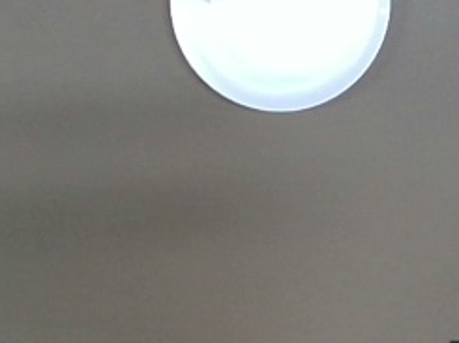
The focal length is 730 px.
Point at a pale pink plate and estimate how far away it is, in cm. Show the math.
Location: (310, 42)
Endpoints: (169, 1), (390, 1)
Apparent size = 390 - 169 = 221 px
Physical size: about 18.7 cm
Distance = focal length * physical size / apparent size = 730 * 18.7 / 221 = 61.8 cm
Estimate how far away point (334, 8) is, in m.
0.623
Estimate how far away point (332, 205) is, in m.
0.649
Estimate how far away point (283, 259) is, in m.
0.655
